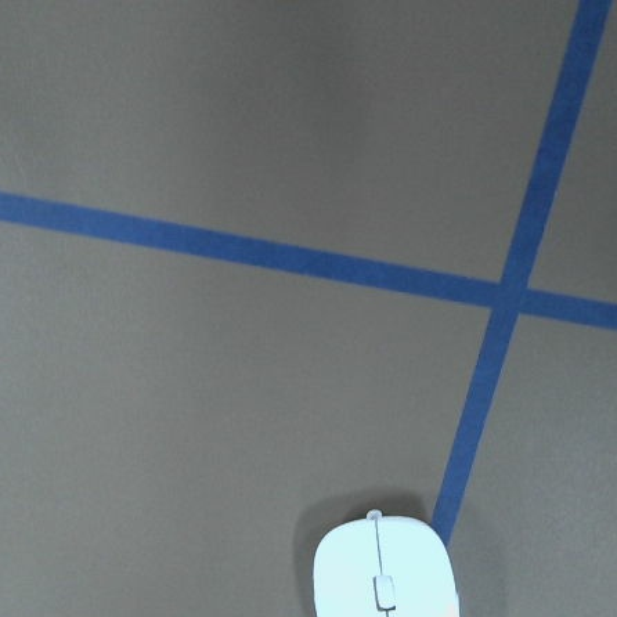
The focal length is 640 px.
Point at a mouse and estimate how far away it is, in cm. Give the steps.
Pixel: (385, 594)
Endpoints: (314, 592), (455, 584)
Span in pixels = sqrt((455 - 314)**2 + (592 - 584)**2) = 141 px
True span ~ 5.6 cm
Depth = focal length * true span / span in pixels = 640 * 5.6 / 141 = 25.4 cm
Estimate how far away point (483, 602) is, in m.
0.283
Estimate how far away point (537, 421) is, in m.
0.252
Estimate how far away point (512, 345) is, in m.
0.239
